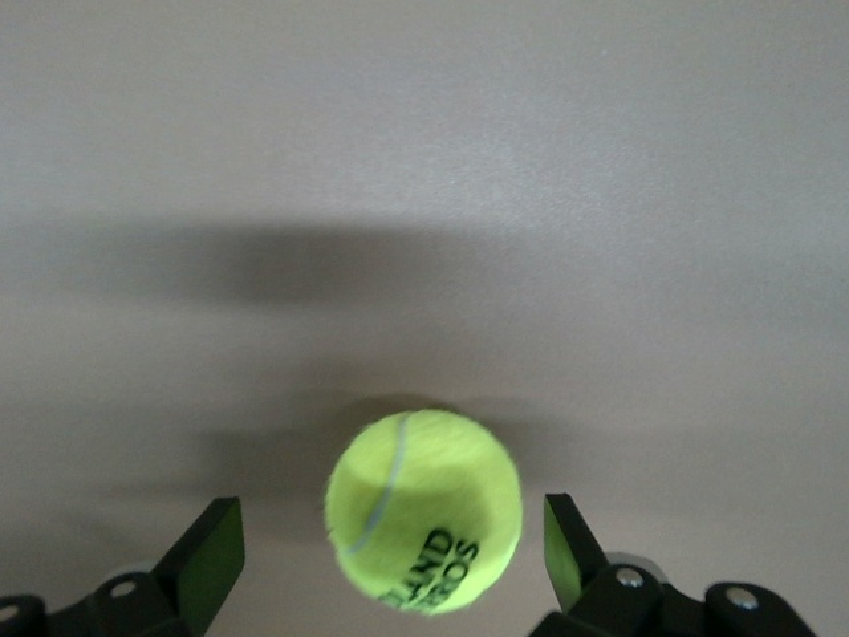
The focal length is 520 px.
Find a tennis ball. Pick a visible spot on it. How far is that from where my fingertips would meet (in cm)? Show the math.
Where the fingertips would meet: pixel (394, 507), depth ≈ 16.4 cm
Tennis ball: pixel (422, 503), depth ≈ 15.6 cm
Forward = object depth - fingertip depth = 15.6 - 16.4 = -0.8 cm
Right of the fingertips ≈ 0.9 cm
Down from the fingertips ≈ -0.4 cm
Total distance = √(forward² + right² + down²) = √((-0.8)² + 0.9² + (-0.4)²) = 1.3 cm
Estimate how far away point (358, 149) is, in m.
0.189
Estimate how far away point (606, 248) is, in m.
0.199
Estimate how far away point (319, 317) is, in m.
0.199
